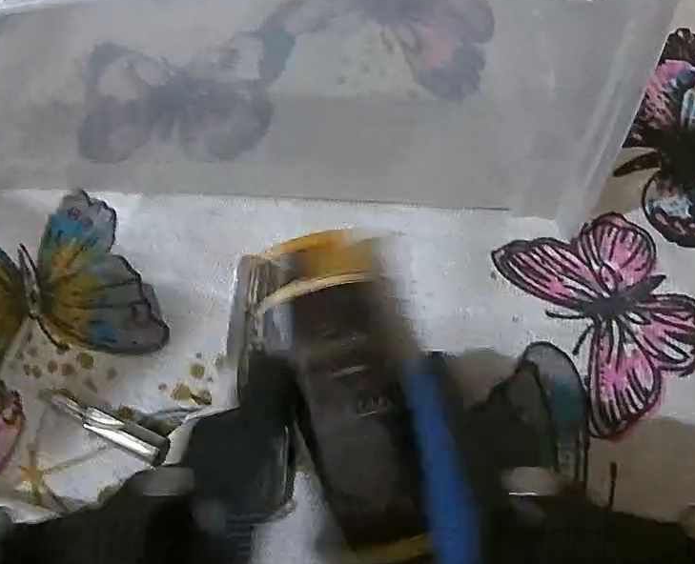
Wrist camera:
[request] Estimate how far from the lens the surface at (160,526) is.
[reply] Roughly 69 millimetres from the viewpoint.
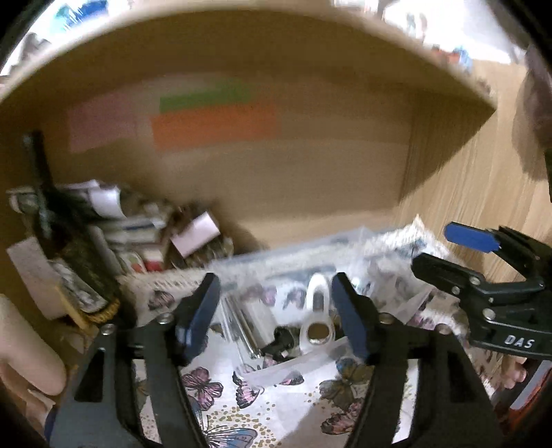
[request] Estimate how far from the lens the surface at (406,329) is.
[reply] Roughly 63 millimetres from the viewpoint.
